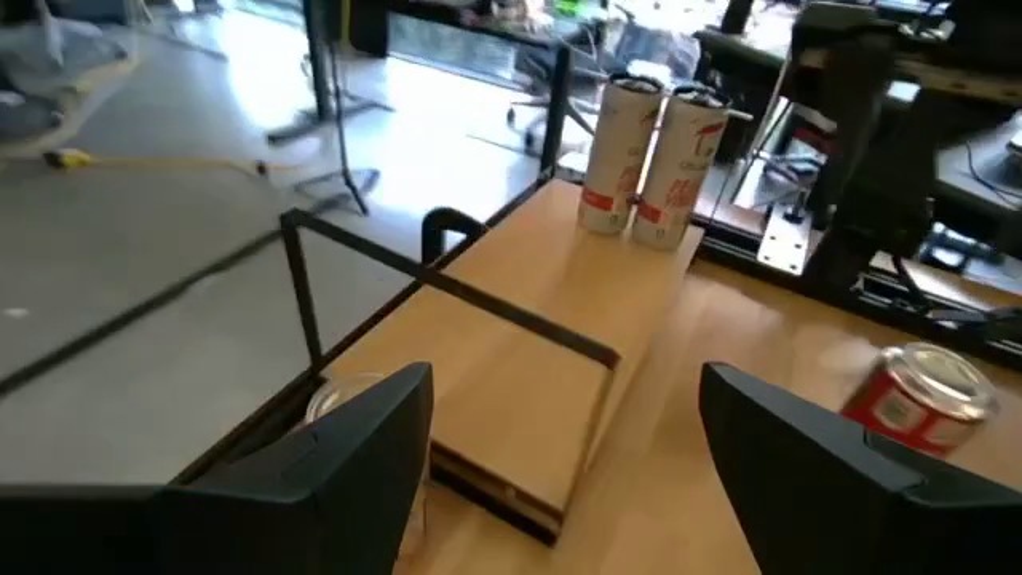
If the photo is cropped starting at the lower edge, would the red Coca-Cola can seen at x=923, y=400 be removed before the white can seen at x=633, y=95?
yes
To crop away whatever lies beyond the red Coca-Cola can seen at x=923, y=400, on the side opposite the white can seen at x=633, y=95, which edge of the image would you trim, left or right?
right
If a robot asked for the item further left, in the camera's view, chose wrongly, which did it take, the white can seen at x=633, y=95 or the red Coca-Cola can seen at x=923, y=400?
the red Coca-Cola can
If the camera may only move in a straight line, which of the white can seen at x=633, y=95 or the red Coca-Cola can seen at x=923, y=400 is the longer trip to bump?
the white can
